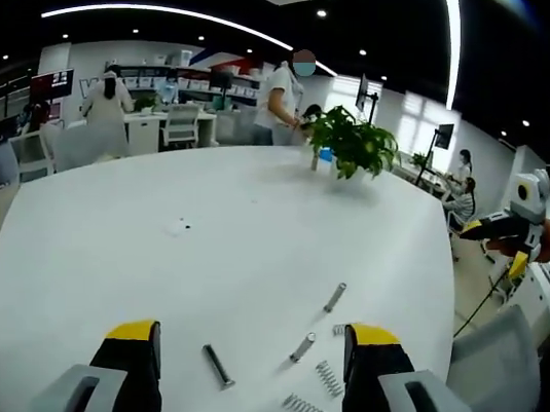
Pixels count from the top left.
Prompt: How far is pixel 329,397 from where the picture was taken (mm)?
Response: That's 177 mm.

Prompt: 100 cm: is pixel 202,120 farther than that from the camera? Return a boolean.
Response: True

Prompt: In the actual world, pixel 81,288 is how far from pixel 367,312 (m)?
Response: Looks like 0.471 m.

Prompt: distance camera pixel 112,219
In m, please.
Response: It's 0.383 m away.

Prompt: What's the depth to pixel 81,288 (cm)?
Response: Maybe 21.4 cm.

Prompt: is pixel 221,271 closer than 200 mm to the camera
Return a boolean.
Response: False

